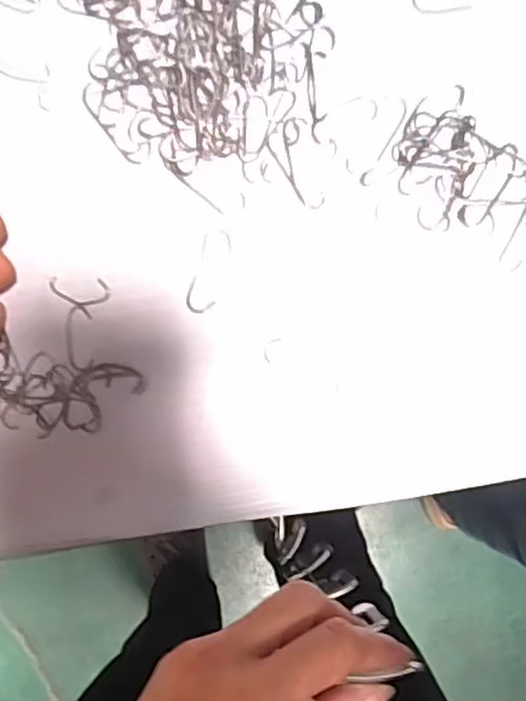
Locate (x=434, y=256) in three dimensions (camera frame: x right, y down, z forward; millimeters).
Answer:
(92, -48, 396)

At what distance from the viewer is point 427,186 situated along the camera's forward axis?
0.394m

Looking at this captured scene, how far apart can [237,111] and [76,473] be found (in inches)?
8.08

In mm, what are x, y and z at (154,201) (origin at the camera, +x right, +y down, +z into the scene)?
(-57, -75, 383)

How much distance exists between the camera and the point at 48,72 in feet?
1.243

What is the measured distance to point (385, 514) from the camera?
1152mm

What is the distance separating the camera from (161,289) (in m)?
0.380

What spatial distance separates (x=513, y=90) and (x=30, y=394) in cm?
29.8

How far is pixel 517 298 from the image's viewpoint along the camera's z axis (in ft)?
1.314

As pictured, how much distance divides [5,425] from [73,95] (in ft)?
0.563

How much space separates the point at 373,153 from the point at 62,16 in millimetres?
170

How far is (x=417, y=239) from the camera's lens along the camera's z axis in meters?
0.395

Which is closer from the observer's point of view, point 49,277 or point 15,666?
point 49,277

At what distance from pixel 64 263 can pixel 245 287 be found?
96 millimetres

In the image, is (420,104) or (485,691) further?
(485,691)

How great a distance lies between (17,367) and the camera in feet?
1.219

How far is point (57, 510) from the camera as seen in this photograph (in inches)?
14.37

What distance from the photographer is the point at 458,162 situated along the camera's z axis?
1.298 feet

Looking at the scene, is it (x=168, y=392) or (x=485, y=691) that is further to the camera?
(x=485, y=691)

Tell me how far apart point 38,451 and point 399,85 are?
0.881 ft

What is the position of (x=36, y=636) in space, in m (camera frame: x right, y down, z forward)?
(-0.400, 0.504, 1.156)
